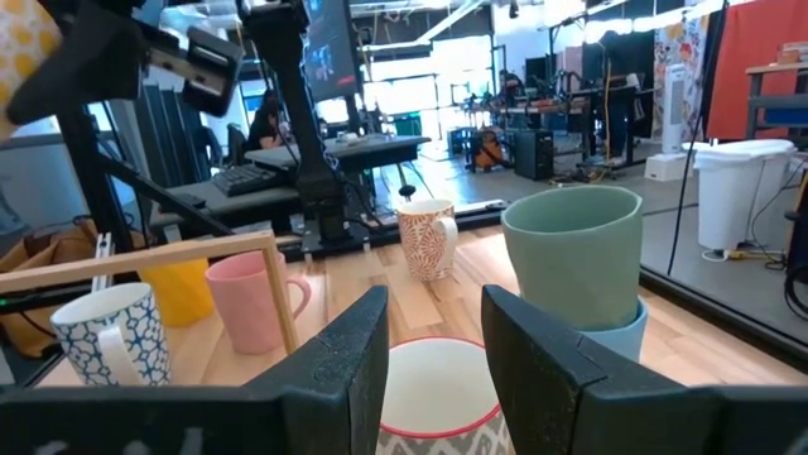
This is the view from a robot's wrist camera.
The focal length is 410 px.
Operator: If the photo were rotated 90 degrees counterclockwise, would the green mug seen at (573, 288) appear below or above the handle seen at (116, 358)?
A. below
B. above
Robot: B
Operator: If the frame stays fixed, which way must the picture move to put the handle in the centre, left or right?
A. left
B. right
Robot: B
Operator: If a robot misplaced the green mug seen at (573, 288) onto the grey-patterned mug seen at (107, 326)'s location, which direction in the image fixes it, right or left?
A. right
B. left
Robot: A
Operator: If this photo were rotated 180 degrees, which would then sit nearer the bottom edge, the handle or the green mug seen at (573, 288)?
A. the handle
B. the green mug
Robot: B
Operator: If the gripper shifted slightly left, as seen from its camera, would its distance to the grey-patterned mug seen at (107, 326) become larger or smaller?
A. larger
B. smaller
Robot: B
